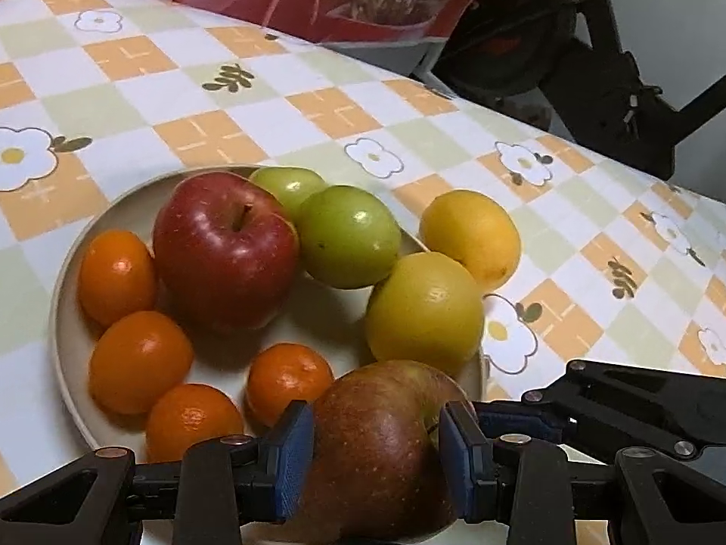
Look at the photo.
Q1. The mandarin at (x=142, y=356) is not as close as the exercise bike at (x=516, y=41) to which side edge of the photo, left or right?
A1. right

Q2. Which half of the photo would you search to find the exercise bike at (x=516, y=41), right or left?
A2. right

Q3. Turn the photo upside down with a half-turn. Is the mandarin at (x=142, y=356) then to the left or right of the round yellow lemon at (x=466, y=225)?
A3. right

Q4. If a reach ended at the round yellow lemon at (x=466, y=225) instead of the red apple at (x=226, y=250), which way must the arm go to fix it, left or right?
A4. left

Q5. Pushing it toward the image centre, which direction does the red apple at (x=226, y=250) go: right or left?
A5. right

